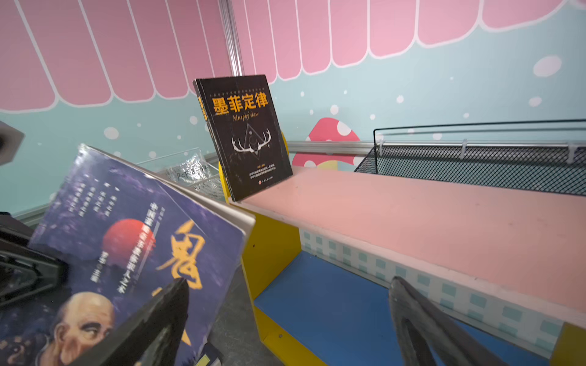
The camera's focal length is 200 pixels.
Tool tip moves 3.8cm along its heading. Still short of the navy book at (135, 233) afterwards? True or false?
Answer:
true
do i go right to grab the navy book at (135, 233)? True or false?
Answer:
false
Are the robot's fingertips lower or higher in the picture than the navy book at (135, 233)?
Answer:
lower
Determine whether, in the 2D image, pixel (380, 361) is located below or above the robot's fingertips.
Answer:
below
